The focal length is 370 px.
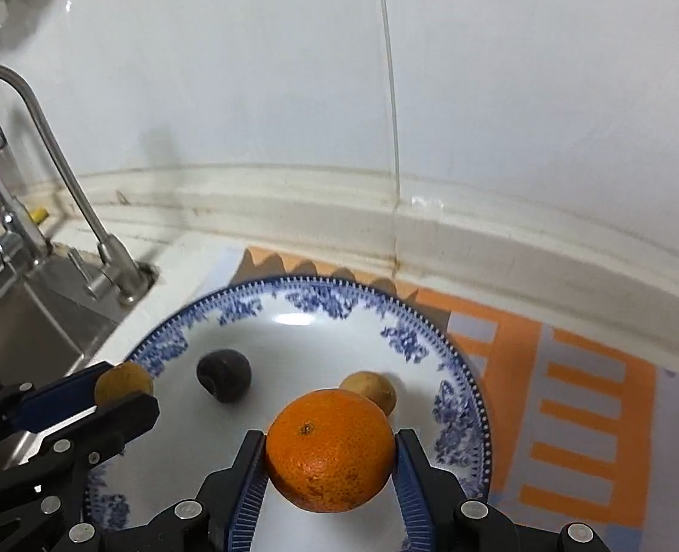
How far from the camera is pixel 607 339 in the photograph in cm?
18.7

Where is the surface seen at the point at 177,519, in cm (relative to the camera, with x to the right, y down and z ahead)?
(-3.6, 5.2, 6.2)

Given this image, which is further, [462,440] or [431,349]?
[431,349]

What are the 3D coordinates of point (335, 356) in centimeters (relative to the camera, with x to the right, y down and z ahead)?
(-0.2, 4.4, 20.1)

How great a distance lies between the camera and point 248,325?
22.4cm

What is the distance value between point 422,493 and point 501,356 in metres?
0.135

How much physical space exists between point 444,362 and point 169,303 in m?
0.205

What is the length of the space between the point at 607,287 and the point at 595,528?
0.459 ft

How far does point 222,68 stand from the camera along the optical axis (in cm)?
22.2

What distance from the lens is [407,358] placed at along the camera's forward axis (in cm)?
19.0

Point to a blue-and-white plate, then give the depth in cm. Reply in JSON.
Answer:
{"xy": [463, 407], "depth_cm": 16.1}

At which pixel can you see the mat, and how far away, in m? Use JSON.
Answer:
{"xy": [583, 407], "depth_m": 0.159}

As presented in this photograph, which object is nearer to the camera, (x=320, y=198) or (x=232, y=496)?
(x=232, y=496)

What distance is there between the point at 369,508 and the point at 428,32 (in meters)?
0.233

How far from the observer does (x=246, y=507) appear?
7.5cm

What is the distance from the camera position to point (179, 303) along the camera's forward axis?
26.2 cm

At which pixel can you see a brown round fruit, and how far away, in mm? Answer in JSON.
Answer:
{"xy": [122, 380], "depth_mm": 137}

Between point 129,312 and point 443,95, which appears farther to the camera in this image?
point 129,312

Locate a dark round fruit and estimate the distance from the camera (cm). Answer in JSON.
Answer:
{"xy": [224, 374], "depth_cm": 17.9}

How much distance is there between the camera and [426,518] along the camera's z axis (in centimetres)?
6.8

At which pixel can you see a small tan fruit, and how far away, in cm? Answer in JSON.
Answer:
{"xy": [379, 389], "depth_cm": 16.1}

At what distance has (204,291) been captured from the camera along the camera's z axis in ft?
0.870
